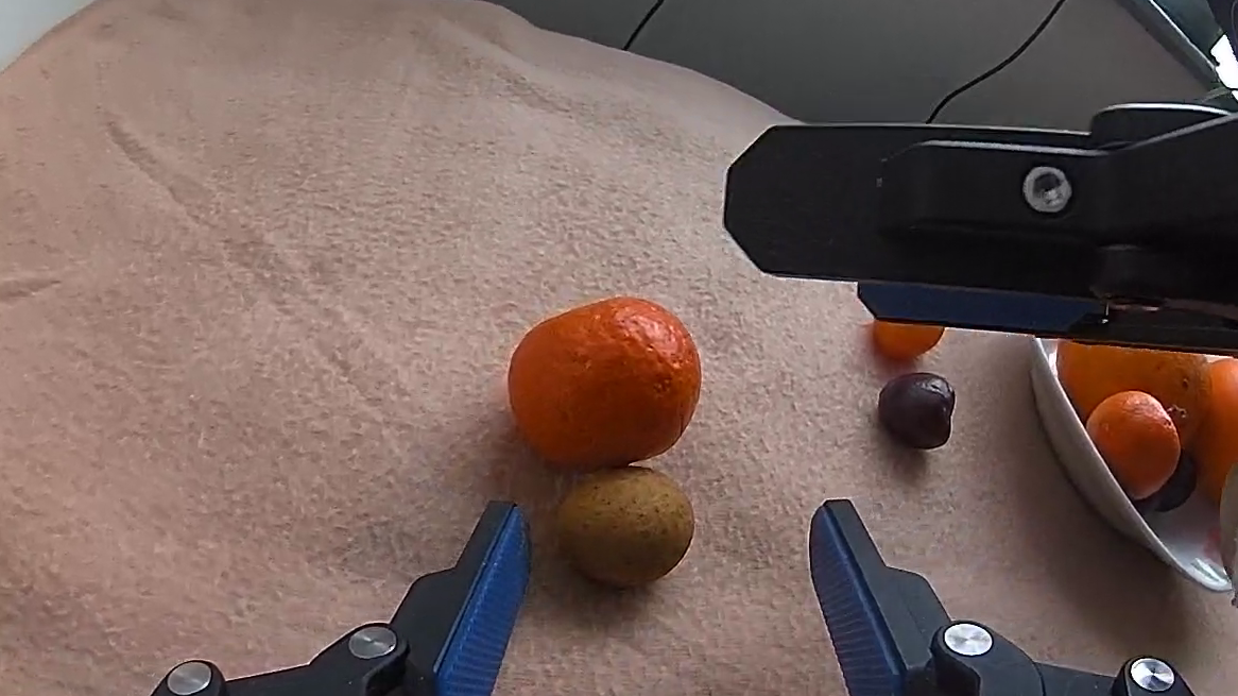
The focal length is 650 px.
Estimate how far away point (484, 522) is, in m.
0.11
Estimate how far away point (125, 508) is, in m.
0.09
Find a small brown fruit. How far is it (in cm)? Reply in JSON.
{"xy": [626, 526], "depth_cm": 12.0}
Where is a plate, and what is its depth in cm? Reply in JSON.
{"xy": [1083, 462], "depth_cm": 18.4}
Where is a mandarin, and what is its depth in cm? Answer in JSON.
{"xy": [604, 380], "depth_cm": 12.3}
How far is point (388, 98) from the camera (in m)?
0.20
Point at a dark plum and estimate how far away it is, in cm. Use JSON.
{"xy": [915, 411], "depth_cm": 18.1}
